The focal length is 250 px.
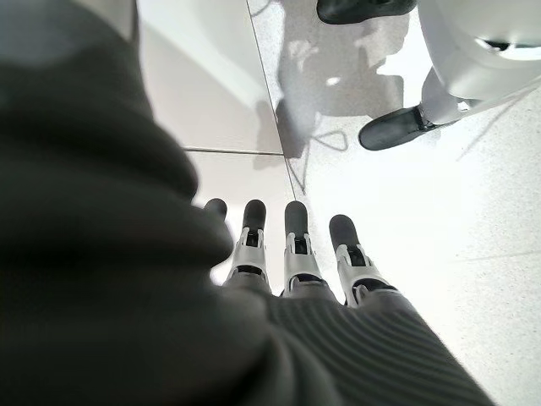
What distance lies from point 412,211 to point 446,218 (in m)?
0.060

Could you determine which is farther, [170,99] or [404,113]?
[404,113]

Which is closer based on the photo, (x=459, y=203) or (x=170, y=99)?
(x=170, y=99)

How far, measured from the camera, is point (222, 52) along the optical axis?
1.145 feet

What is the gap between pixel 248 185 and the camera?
0.327 meters

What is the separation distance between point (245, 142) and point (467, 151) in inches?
16.59

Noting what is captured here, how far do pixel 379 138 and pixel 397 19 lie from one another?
8.62 inches

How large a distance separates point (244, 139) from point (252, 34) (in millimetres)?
270

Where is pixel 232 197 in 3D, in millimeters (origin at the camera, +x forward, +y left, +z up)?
(285, 19, 8)

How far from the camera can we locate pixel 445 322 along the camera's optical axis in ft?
1.646

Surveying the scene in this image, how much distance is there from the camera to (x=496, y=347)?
47.2 cm

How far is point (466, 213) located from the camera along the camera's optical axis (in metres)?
0.469

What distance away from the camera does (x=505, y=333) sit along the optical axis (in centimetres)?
46.4

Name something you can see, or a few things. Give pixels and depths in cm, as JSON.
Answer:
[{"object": "white cabinet door", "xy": [203, 76], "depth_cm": 28.9}]

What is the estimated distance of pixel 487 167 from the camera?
0.450 meters

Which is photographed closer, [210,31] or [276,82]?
[210,31]

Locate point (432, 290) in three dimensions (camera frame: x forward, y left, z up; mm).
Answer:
(504, -372, -173)

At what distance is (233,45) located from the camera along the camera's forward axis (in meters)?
0.391
